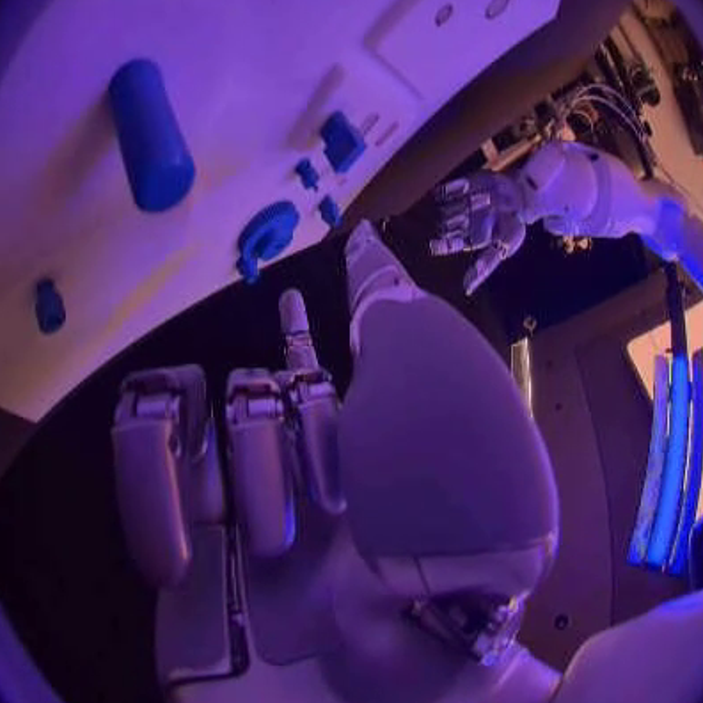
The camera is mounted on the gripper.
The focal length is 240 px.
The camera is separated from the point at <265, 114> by 9.3 cm.
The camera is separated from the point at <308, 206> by 23.2 cm.
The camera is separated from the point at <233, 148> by 9.7 cm.
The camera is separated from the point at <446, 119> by 22.5 cm.
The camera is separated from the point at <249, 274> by 22.4 cm.
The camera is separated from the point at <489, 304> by 213.1 cm.
